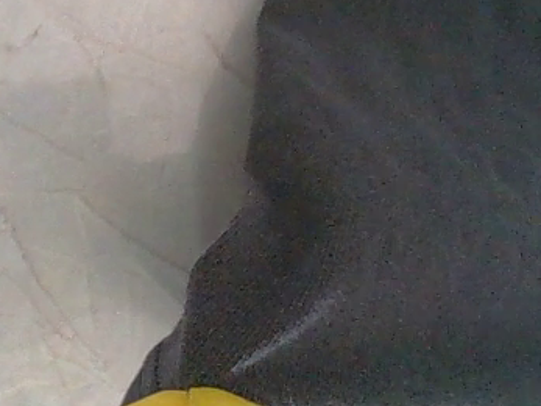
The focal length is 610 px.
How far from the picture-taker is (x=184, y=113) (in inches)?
6.40

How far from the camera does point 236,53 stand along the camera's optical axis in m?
0.165

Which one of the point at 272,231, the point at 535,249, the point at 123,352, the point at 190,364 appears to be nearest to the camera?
the point at 190,364

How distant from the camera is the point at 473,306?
184 mm

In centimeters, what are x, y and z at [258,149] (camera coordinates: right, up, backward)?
(-0.3, 1.3, -15.1)

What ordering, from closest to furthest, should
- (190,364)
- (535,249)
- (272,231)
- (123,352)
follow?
(190,364) → (272,231) → (123,352) → (535,249)

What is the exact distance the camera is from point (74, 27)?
15.0cm

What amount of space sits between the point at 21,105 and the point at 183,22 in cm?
4.7

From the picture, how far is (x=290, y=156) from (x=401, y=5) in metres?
0.053

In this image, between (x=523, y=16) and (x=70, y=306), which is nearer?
(x=70, y=306)

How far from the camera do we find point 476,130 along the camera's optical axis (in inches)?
7.08

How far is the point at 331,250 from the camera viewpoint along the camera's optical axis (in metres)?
0.155

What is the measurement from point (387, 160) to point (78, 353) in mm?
97

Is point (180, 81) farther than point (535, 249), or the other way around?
point (535, 249)

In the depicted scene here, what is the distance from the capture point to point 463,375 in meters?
0.178

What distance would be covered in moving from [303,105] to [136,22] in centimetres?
4.8

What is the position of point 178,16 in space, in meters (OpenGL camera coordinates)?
(-0.024, 0.049, -0.158)

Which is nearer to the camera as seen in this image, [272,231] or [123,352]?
[272,231]

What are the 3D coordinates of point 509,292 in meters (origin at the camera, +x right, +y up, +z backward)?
(0.069, -0.026, -0.190)

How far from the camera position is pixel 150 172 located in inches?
6.36

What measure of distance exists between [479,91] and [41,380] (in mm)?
144

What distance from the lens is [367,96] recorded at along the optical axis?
16.1 cm
